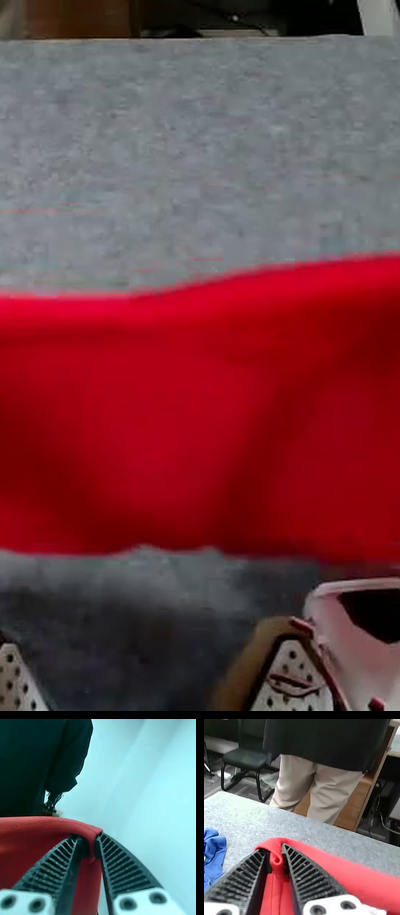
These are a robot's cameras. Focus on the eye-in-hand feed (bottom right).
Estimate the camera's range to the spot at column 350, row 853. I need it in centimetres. 53.8 cm.
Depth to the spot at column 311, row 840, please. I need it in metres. 0.567 m from the camera.
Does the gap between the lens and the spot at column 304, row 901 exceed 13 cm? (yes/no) no
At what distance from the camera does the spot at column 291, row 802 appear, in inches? Somewhere near 35.8 in.
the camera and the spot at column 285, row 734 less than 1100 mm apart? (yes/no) yes
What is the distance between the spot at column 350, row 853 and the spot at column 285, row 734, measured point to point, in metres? About 0.423 m.
